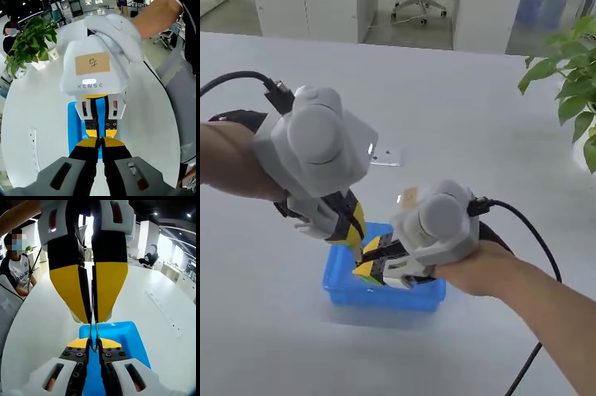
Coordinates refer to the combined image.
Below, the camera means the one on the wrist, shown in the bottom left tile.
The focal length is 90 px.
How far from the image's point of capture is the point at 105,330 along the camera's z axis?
178mm

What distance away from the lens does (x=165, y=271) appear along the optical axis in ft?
7.373

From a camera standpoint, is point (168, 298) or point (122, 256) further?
point (168, 298)

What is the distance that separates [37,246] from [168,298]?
4.870 metres

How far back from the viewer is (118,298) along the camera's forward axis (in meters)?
0.330

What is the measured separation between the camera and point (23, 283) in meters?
0.569

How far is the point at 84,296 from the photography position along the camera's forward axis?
60 mm

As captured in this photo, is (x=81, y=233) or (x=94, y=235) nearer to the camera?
(x=94, y=235)

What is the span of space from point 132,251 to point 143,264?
1.736 m

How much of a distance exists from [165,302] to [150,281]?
8.49 inches

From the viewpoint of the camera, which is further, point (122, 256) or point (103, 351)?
point (103, 351)

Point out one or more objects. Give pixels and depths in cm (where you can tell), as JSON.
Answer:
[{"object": "container", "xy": [126, 337], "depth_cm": 19.1}, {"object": "seated person", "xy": [17, 261]}]

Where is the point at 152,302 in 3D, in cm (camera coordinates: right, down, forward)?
(24.4, 1.8, 33.5)

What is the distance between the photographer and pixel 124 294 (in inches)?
14.14

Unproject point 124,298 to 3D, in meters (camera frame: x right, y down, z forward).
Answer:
(0.105, 0.002, 0.335)

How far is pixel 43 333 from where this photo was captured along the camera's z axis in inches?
7.21

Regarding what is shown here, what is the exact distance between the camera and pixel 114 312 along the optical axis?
27.2 cm

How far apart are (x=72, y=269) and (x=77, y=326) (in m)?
0.199
